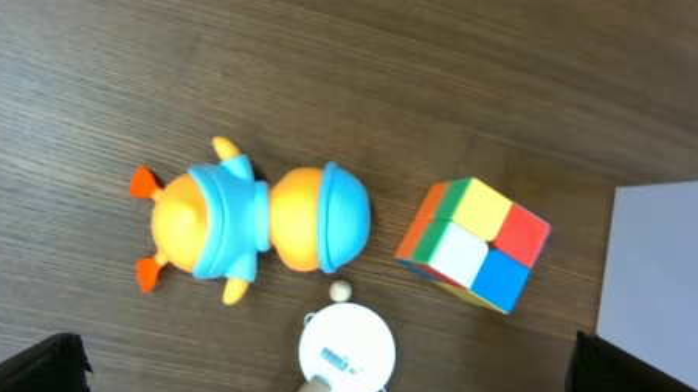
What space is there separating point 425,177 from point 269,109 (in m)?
0.098

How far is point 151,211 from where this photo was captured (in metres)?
0.259

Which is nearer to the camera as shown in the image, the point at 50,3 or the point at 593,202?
the point at 50,3

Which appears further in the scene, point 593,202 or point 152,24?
point 593,202

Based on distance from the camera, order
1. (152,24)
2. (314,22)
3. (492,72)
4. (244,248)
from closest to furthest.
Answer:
(244,248) → (152,24) → (314,22) → (492,72)

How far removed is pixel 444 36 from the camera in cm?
30.4

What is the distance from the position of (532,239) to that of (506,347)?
8.3 centimetres

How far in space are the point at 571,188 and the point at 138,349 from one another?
0.877 feet

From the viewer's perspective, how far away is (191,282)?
0.859ft

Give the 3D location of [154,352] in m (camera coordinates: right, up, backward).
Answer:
(-0.100, -0.080, -0.256)

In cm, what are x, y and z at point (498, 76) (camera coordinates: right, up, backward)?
(9.2, 7.4, -31.1)

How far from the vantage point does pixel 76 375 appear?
9.1 cm

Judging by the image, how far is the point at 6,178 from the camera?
24.3 centimetres

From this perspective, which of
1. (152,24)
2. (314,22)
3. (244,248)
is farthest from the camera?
(314,22)

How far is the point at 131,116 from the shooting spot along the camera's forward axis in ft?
0.849

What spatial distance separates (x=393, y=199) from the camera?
29.0cm

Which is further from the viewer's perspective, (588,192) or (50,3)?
(588,192)

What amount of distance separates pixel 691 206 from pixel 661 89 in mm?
108

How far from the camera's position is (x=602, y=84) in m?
0.328

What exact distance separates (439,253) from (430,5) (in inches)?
6.12

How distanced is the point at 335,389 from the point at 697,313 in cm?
18.4

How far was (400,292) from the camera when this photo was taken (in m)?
0.289

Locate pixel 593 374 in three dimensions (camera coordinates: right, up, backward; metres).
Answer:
(0.042, -0.031, -0.089)
